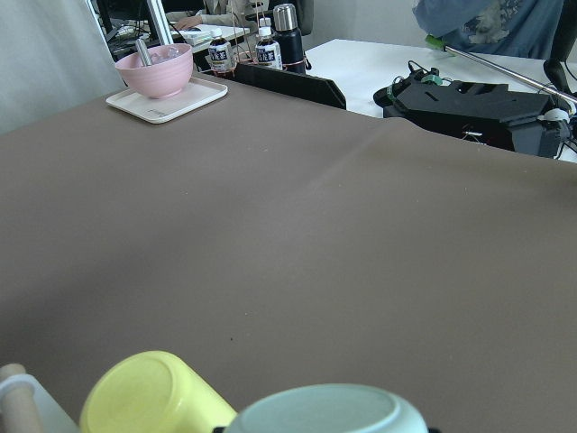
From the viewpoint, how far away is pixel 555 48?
1.25 meters

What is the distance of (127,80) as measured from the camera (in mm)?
1048

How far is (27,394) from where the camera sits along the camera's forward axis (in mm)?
196

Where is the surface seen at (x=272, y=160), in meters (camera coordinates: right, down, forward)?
(-0.029, -0.095, 0.721)

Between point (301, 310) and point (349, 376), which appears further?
point (301, 310)

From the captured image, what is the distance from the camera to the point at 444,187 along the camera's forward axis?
57.4 cm

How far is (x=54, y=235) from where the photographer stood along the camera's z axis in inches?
25.04

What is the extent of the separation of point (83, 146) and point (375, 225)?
70.1 cm

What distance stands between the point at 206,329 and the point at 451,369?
24.0cm

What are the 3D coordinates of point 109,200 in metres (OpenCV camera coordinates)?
(-0.301, -0.024, 0.697)

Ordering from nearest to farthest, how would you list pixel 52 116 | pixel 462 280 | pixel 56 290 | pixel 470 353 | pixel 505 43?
1. pixel 470 353
2. pixel 462 280
3. pixel 56 290
4. pixel 52 116
5. pixel 505 43

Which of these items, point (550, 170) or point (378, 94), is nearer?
point (550, 170)

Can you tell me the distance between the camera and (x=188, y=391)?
20.6cm

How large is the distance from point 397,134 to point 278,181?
0.22 metres

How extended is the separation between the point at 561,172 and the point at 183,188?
21.85 inches

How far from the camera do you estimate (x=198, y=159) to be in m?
0.77

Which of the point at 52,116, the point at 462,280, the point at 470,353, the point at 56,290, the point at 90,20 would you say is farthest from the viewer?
the point at 90,20

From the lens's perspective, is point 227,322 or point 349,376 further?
point 227,322

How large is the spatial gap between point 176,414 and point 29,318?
0.40 m

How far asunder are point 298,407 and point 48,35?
1.83 meters

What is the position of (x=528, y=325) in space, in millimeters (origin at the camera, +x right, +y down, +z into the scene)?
(219, 101, 380)

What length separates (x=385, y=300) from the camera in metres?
0.43

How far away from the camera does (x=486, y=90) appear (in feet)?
2.50
